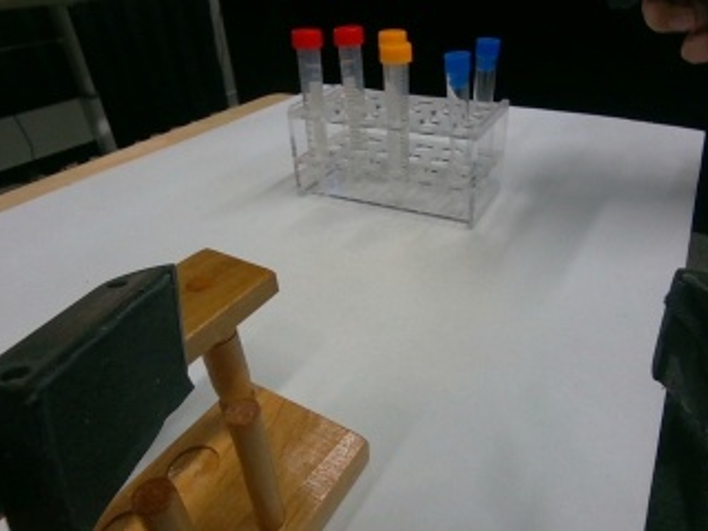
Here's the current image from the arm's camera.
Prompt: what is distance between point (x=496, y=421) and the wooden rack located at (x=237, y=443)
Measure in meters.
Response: 0.122 meters.

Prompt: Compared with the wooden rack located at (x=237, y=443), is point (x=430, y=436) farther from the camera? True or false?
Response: True.

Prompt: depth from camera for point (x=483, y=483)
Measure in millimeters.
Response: 186 millimeters.

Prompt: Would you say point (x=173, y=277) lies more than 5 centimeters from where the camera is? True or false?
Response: True.

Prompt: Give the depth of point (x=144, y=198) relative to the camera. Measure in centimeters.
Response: 43.0 centimeters.

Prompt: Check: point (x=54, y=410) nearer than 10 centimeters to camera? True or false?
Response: True.

